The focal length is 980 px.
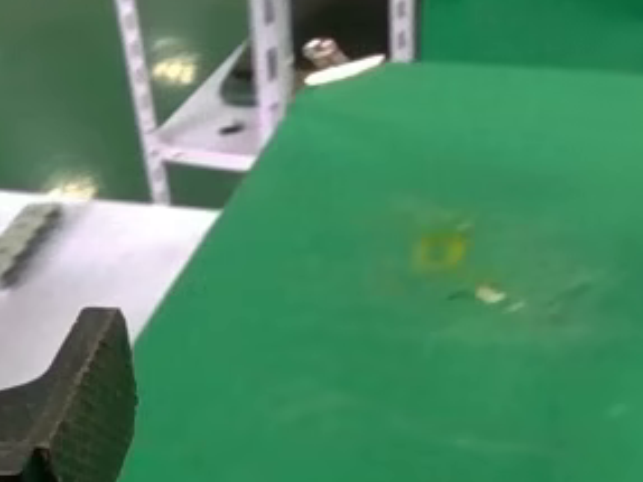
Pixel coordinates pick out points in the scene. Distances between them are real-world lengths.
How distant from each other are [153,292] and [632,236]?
0.387 metres

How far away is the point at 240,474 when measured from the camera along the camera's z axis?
48.8 centimetres

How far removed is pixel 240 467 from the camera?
0.491 m

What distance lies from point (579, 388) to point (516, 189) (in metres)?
0.212

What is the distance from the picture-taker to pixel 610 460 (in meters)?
0.483

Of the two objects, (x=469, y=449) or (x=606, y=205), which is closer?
(x=469, y=449)

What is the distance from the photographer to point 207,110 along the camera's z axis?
1955 mm

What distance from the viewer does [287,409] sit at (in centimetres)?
52.4

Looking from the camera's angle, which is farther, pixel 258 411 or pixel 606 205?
pixel 606 205

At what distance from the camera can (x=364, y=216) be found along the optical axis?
681 mm

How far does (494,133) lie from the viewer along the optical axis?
771mm

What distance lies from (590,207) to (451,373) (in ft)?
0.662

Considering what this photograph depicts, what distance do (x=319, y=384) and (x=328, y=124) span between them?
0.998 feet

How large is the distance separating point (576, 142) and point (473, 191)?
4.35 inches

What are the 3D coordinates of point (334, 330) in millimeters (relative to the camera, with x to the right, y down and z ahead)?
(9, 53, 577)

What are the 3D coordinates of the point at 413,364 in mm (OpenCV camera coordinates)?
(53, 70, 552)

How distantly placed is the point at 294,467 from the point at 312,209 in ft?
0.797

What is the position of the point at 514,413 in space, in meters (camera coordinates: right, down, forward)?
(0.103, 0.092, 0.514)

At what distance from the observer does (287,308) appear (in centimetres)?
59.8

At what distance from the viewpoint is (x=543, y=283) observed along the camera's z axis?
0.608 meters
